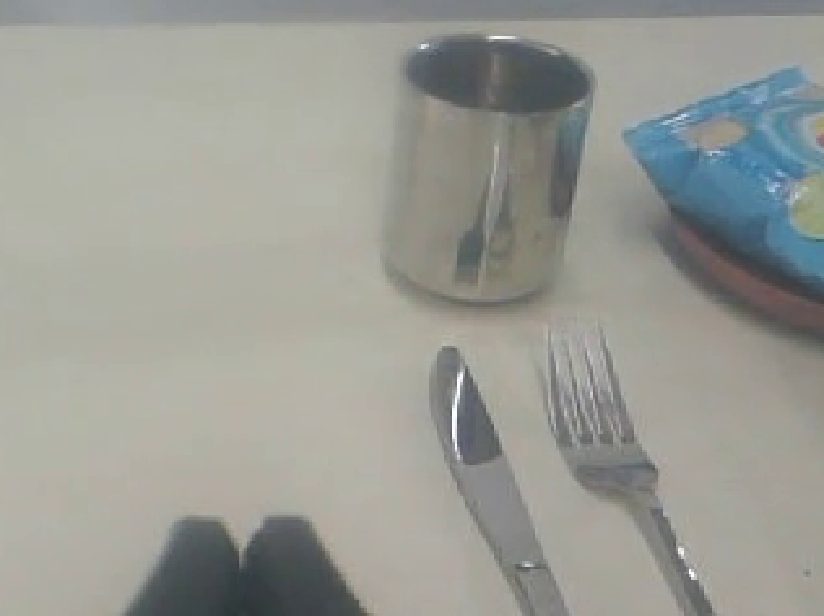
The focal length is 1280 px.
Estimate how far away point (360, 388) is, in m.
0.424
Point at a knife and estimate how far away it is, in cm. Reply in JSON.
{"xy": [466, 427], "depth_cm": 40.5}
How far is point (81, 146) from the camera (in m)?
0.563
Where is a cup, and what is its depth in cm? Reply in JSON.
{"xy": [453, 175], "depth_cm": 43.1}
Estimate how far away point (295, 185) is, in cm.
54.0
